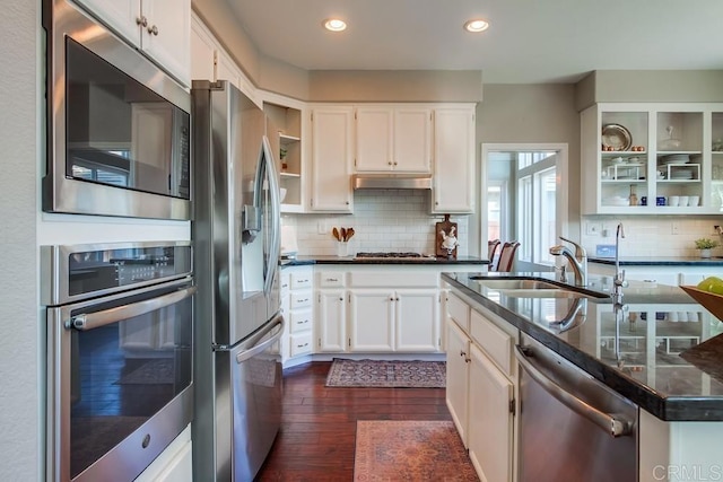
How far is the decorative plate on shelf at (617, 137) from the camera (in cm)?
380.9
